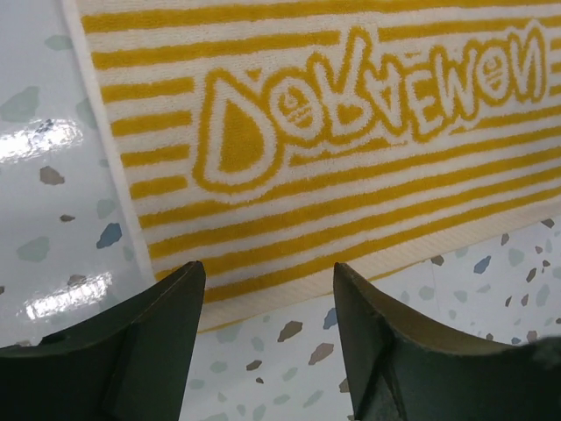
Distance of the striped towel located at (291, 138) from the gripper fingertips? ~8 cm
